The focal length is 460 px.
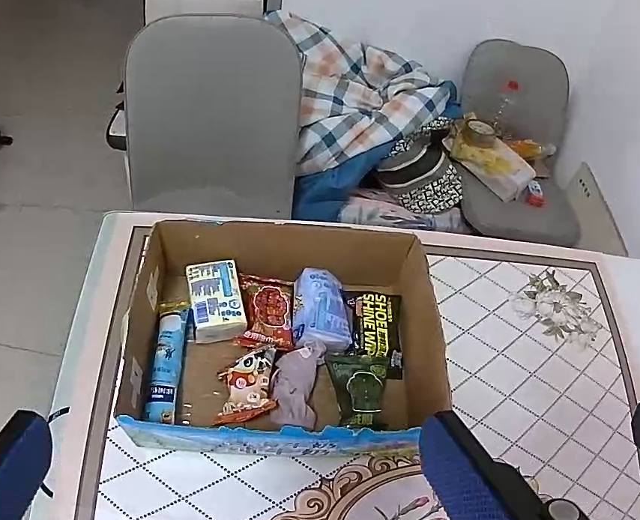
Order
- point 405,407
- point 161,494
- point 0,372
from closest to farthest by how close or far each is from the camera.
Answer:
point 161,494 → point 405,407 → point 0,372

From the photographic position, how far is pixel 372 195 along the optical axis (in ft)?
3.987

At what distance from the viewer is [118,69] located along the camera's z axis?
2020mm

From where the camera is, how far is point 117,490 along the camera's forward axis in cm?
40.7

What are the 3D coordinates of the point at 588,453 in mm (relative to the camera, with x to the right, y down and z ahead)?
(387, 255, 521)

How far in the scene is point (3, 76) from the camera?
1.916 meters

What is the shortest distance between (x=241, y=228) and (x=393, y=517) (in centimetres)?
36.9

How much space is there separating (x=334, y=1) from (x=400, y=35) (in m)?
0.205

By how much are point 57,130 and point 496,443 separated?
193.9 centimetres

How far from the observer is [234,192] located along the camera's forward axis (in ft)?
3.361

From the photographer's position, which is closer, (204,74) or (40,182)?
(204,74)

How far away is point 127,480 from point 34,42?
9.063ft

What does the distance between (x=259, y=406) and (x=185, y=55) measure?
0.687 meters

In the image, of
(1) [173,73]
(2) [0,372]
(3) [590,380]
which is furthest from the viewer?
(2) [0,372]

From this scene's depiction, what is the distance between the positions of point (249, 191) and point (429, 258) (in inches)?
19.63

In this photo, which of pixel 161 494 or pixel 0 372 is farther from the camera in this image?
pixel 0 372

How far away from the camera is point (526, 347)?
0.603 meters

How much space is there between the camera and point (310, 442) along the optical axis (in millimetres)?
397

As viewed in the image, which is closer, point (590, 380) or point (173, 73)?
point (590, 380)

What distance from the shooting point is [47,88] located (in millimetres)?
1869

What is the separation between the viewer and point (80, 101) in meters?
1.823

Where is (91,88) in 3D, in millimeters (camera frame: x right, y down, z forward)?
(-1057, -841, 1896)

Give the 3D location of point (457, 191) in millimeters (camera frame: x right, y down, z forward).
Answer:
(376, -184, 1200)
